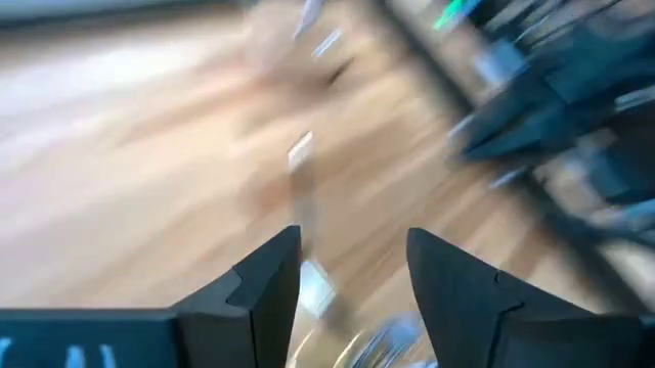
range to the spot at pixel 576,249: 49.9 centimetres
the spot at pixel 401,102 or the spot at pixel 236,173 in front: the spot at pixel 236,173
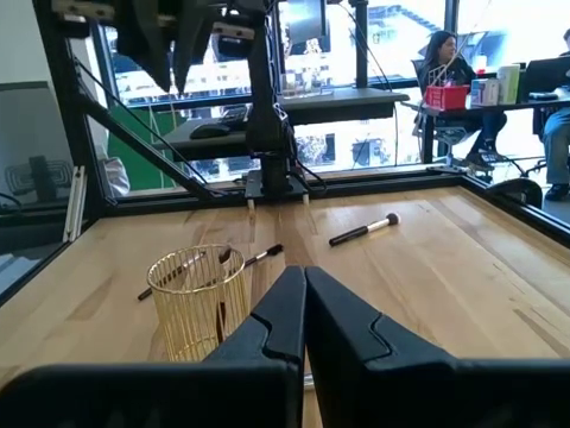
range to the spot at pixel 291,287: 8.9 centimetres
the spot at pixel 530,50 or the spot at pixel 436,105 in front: the spot at pixel 436,105
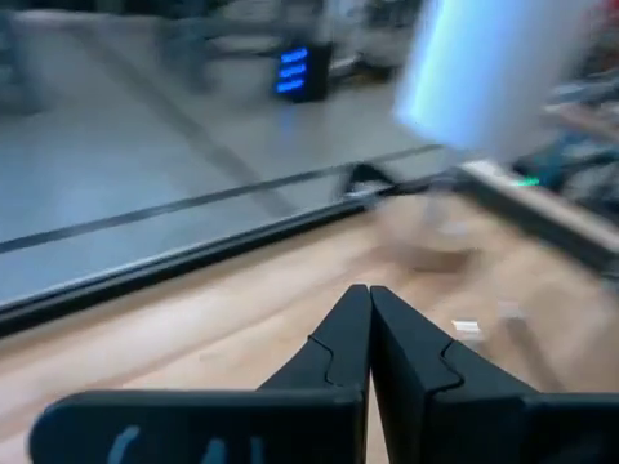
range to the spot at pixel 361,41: 448.5 centimetres
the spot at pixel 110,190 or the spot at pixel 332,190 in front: the spot at pixel 110,190
